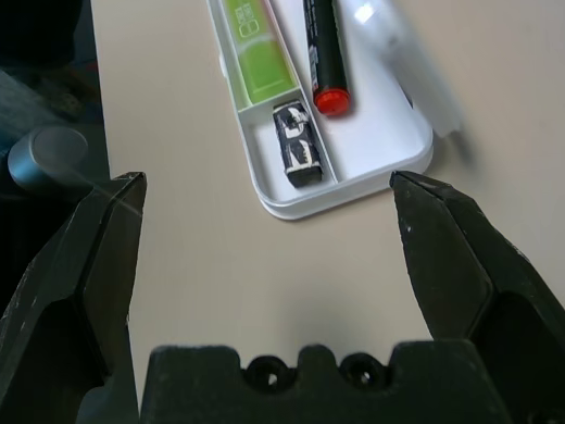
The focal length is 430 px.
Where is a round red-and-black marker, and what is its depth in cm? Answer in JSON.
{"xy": [323, 34], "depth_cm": 23.4}
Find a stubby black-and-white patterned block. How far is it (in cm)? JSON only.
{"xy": [298, 144], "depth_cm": 21.1}
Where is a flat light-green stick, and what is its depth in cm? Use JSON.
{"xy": [249, 22], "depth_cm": 26.5}
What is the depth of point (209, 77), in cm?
26.9
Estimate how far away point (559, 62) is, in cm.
19.1
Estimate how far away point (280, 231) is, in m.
0.20
